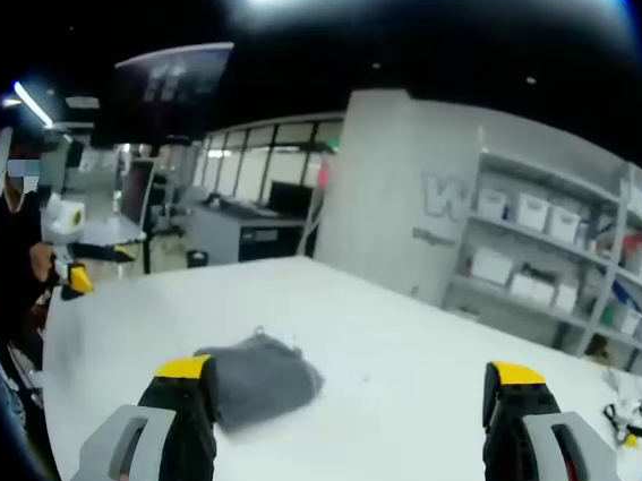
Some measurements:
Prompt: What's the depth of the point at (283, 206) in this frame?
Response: Maybe 3.896 m.

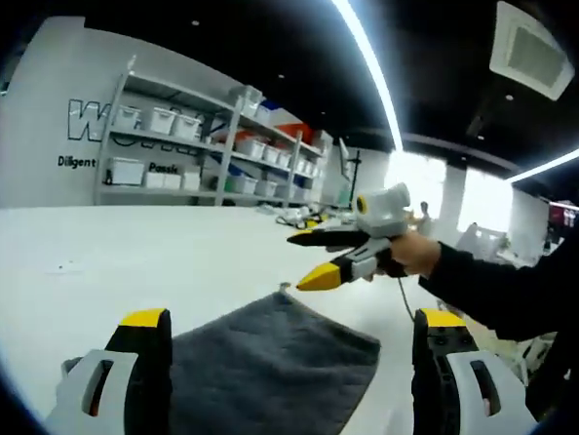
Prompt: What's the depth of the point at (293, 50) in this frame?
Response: Maybe 2.094 m.

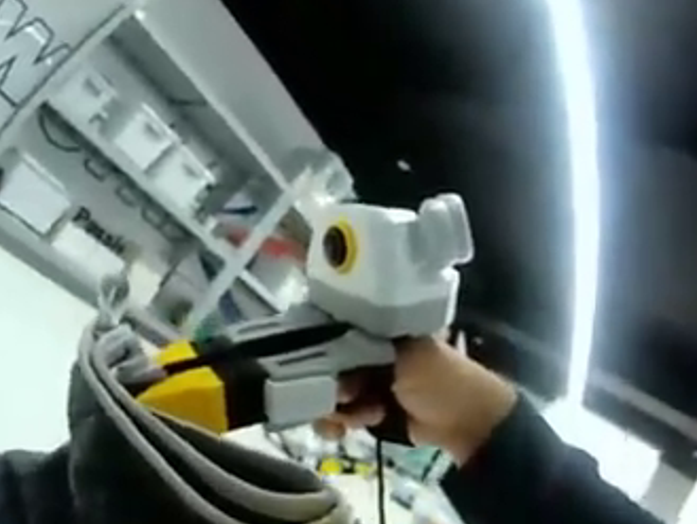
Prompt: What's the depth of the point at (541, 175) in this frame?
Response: Maybe 2.903 m.

